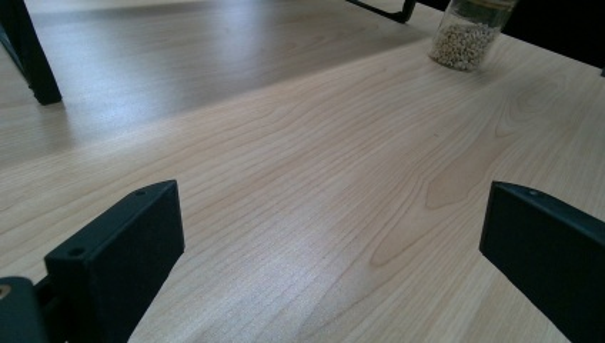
<question>The point at x=159, y=127 — depth?
A: 136 mm
B: 248 mm
C: 820 mm
D: 451 mm</question>
<answer>B</answer>
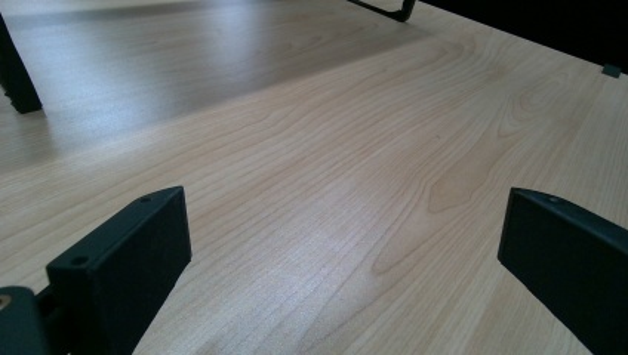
<question>The point at x=584, y=315 — depth?
A: 328 mm
B: 151 mm
C: 32 mm
D: 69 mm</question>
<answer>D</answer>
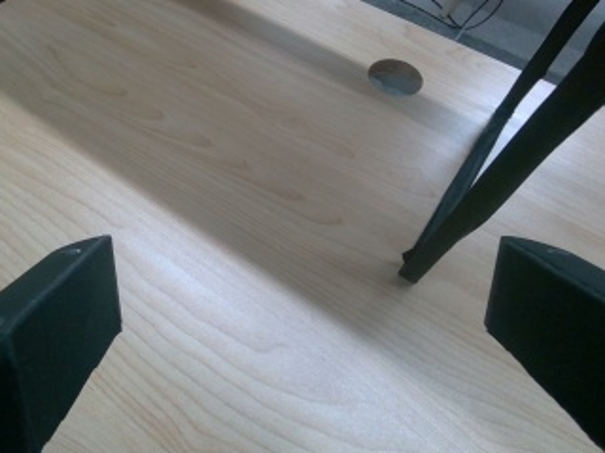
<question>The point at x=169, y=280 — depth?
A: 125 mm
B: 536 mm
C: 258 mm
D: 60 mm</question>
<answer>C</answer>
